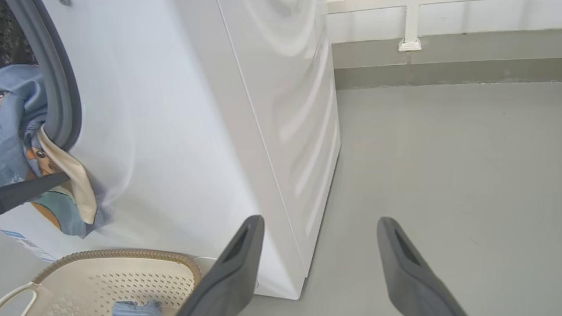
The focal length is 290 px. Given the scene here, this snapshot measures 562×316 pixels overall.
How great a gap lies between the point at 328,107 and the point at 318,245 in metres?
0.248

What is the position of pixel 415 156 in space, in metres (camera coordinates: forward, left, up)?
(0.576, -0.283, 0.004)

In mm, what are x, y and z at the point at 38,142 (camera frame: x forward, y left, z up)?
(320, 253, 16)

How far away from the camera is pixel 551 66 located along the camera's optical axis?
0.640 metres

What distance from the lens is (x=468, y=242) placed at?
40.4cm

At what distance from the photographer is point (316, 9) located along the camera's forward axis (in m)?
0.422

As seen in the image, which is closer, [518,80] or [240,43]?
[240,43]

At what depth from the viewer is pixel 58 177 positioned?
12.98 inches

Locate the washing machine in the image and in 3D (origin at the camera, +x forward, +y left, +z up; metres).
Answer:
(184, 113), at (0.223, 0.071, 0.033)

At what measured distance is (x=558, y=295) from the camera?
1.023ft

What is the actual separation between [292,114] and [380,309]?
11.39 inches

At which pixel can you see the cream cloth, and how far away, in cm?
(75, 181), 33.8 cm

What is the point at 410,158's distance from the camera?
577mm

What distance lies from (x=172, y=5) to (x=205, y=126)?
0.081 metres

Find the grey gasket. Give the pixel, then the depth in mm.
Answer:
(59,85), 274 mm

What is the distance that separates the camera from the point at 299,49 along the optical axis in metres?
0.361

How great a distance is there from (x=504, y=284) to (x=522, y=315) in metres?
0.043

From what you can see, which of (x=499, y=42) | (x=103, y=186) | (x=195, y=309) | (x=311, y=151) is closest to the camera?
(x=195, y=309)

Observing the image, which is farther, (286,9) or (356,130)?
(356,130)

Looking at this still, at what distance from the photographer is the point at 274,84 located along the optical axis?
0.963 ft
